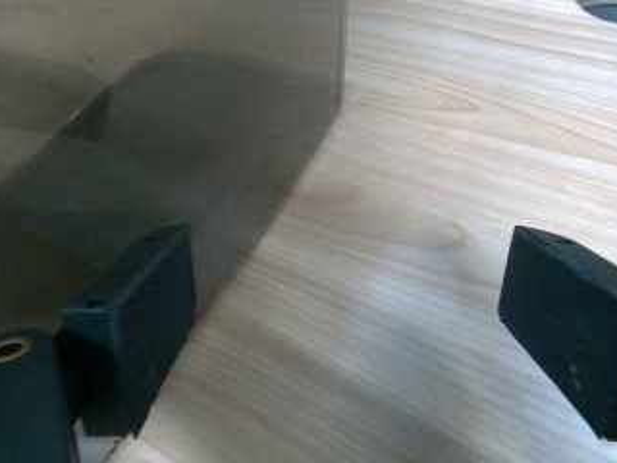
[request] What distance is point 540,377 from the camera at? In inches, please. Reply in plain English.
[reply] The camera is separated from point 540,377 by 4.6 inches.
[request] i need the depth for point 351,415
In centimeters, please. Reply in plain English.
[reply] The z-distance from the camera to point 351,415 is 11.7 centimeters.
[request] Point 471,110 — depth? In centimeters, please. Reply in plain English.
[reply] The depth of point 471,110 is 17.6 centimeters.
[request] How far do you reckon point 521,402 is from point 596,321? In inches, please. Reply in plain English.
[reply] The vector from point 521,402 to point 596,321 has a length of 2.1 inches.
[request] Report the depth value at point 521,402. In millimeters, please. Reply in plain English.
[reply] Point 521,402 sits 114 millimeters from the camera.
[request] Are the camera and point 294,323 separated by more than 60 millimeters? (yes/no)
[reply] yes
